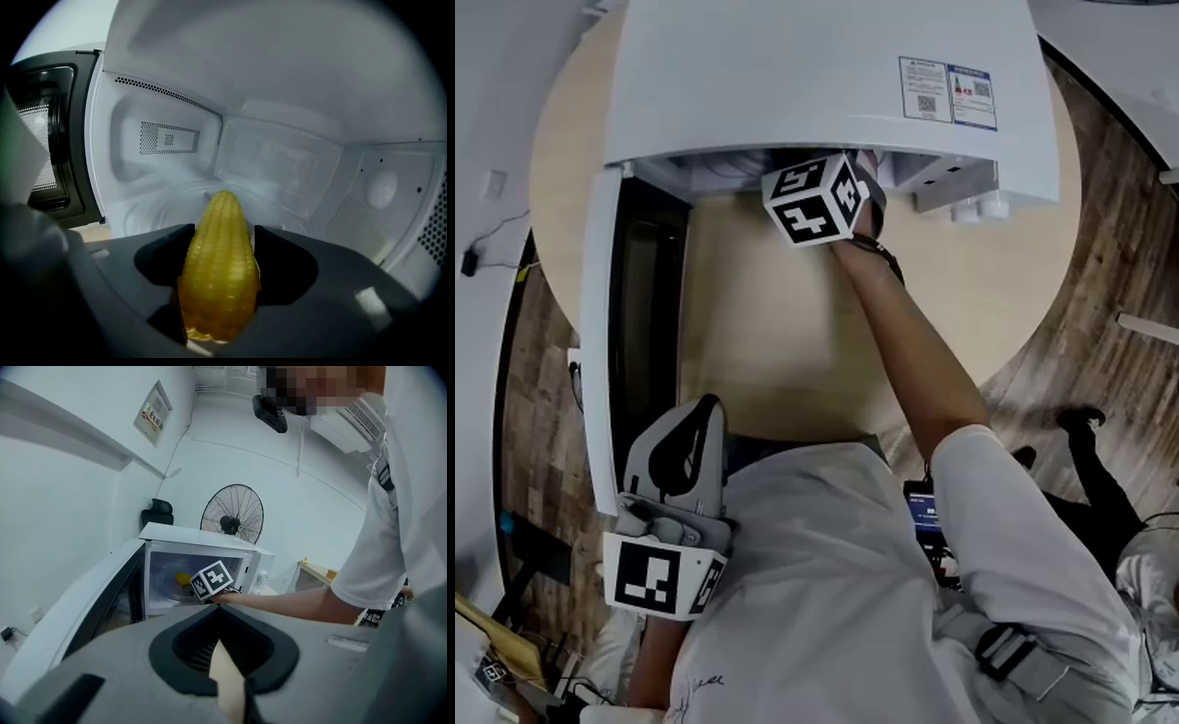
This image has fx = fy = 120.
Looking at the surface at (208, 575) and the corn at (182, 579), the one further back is the corn at (182, 579).
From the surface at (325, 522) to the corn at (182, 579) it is 233 centimetres.
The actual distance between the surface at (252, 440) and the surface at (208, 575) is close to 201 centimetres.
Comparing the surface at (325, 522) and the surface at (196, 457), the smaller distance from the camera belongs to the surface at (196, 457).
